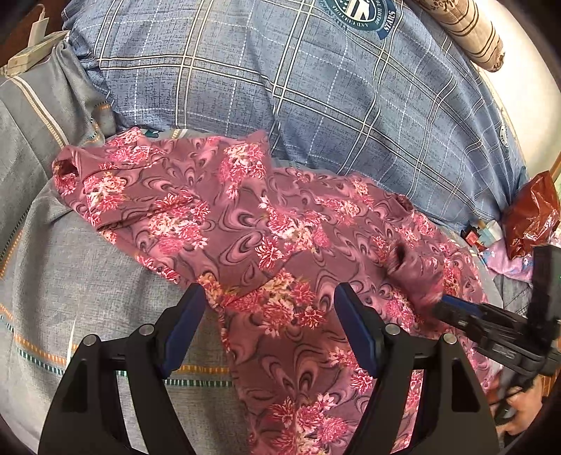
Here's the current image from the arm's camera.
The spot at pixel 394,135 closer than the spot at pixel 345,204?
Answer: No
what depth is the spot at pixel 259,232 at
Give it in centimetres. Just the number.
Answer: 17.3
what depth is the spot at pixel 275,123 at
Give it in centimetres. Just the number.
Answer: 29.2
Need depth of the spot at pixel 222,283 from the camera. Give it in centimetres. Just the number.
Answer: 14.7
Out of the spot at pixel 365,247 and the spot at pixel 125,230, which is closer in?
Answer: spot at pixel 125,230
